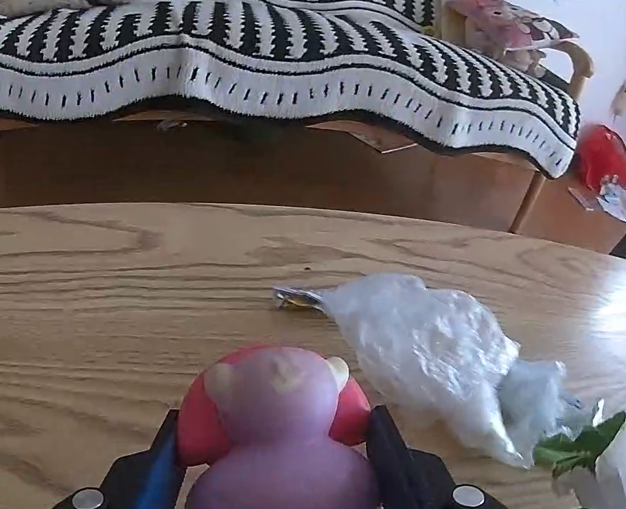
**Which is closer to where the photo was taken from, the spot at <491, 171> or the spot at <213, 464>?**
The spot at <213, 464>.

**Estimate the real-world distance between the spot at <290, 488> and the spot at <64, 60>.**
Estimated: 34.0 inches.

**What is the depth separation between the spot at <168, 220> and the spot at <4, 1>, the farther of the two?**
The spot at <4, 1> sits 15.7 inches further back.

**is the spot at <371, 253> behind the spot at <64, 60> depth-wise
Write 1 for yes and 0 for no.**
0

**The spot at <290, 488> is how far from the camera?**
Roughly 3.3 inches from the viewpoint.

